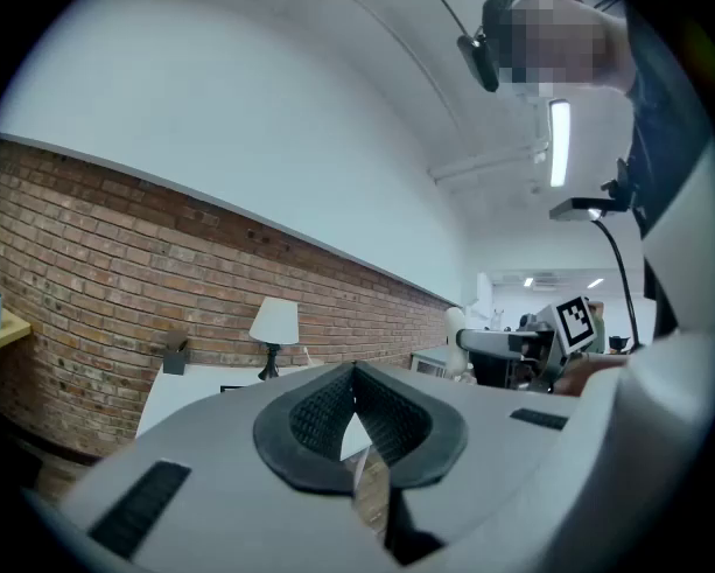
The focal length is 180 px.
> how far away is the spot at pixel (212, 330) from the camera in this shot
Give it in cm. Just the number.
62.3
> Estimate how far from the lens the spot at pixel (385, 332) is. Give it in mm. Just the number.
1489
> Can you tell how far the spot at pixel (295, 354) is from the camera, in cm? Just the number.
91.0
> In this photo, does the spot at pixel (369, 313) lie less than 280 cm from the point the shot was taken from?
yes
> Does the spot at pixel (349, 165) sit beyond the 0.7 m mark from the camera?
yes
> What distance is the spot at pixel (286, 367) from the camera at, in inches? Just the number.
34.2
